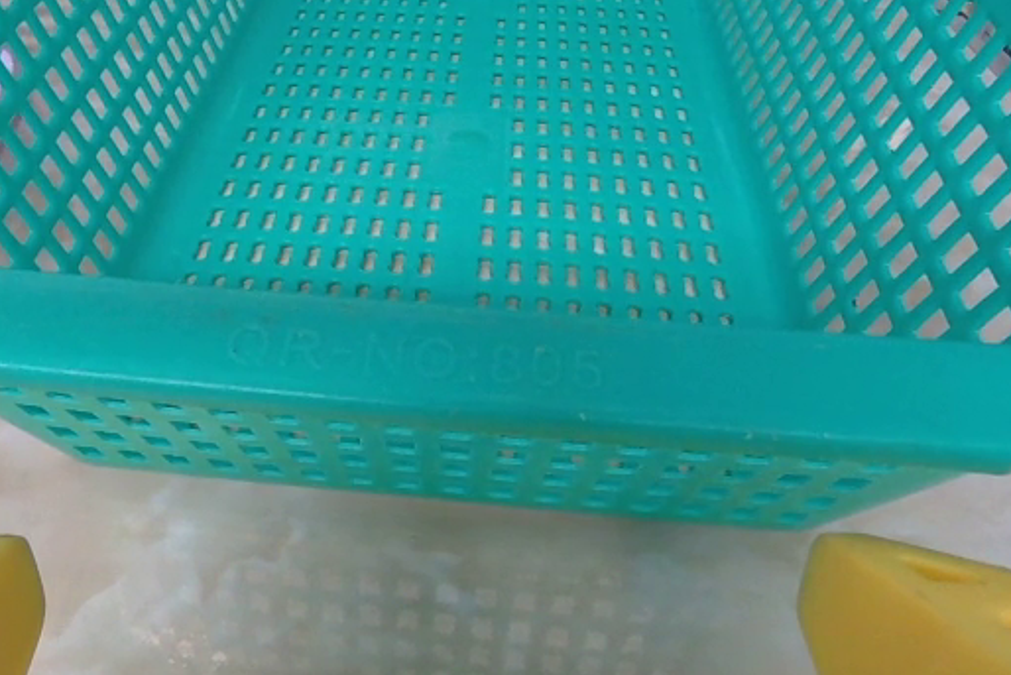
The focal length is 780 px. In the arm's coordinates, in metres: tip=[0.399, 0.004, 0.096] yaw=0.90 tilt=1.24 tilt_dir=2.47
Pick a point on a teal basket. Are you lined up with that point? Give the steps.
Teal basket: pixel (439, 363)
Going straight down, the gripper lands: below the picture
Gap right in the picture ≈ 0.002 m
Gap up in the picture ≈ 0.017 m
Picture right, in the arm's axes = (cos(yaw), sin(yaw)) = (cos(0.90), sin(0.90)) = (0.622, 0.783)
Picture up, in the arm's axes = (-sin(yaw), cos(yaw)) = (-0.783, 0.622)
Move = gap right × picture right + gap up × picture up = 0.002 × (0.622, 0.783) + 0.017 × (-0.783, 0.622) = (-0.012, 0.012) m
New position = tip + move = (0.399, 0.004) + (-0.012, 0.012) = (0.387, 0.016) m
Distance to move = √((-0.012)² + 0.012²) = 0.017 m
Lined up (within 0.02 m)? 0.017 < 0.02, so yes
